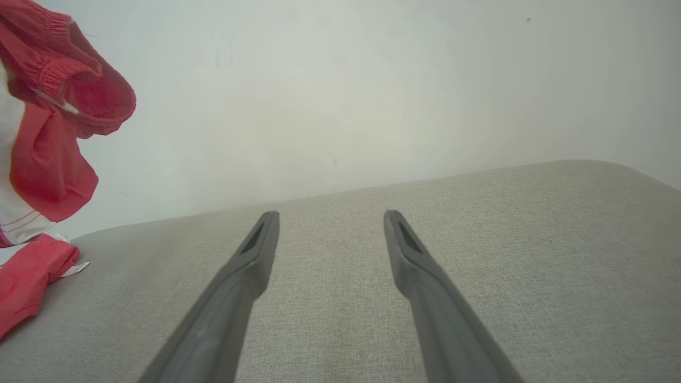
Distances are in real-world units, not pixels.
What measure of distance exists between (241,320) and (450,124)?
509 millimetres

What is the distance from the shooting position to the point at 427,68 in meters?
0.453

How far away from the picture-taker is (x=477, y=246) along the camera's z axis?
244 mm

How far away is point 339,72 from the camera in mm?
470

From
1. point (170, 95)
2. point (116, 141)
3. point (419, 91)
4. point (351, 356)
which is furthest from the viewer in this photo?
point (116, 141)

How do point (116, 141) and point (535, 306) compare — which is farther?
point (116, 141)

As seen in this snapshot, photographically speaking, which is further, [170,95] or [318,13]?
[170,95]

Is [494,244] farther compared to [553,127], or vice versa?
[553,127]

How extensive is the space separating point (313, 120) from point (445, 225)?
13.22 inches

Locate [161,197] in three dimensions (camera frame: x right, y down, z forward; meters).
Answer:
(-0.438, 0.015, 0.631)

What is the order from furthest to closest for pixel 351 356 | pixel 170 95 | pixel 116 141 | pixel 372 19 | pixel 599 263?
1. pixel 116 141
2. pixel 170 95
3. pixel 372 19
4. pixel 599 263
5. pixel 351 356

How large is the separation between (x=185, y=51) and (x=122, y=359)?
497 mm

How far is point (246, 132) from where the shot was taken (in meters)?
0.536

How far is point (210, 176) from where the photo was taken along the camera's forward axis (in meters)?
0.592

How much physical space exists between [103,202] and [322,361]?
775mm

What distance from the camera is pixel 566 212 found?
0.263 m

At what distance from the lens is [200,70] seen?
1.609ft

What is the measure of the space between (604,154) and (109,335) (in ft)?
2.598

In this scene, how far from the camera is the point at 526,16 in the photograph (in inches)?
15.88

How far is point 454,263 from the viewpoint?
0.230m

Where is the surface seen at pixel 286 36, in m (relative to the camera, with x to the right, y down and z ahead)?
(-0.095, -0.271, 0.452)

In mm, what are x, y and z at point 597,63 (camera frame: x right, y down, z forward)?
(432, -216, 417)

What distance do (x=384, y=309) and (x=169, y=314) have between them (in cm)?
20.2
